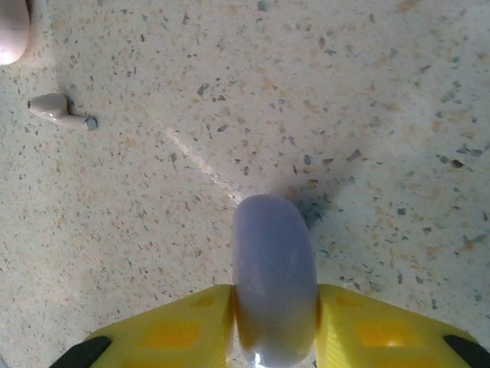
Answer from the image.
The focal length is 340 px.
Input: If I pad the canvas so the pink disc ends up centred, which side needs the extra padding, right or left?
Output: left
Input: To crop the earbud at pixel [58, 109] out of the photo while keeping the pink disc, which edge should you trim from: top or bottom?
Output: bottom
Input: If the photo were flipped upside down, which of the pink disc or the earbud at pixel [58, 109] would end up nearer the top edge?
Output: the earbud
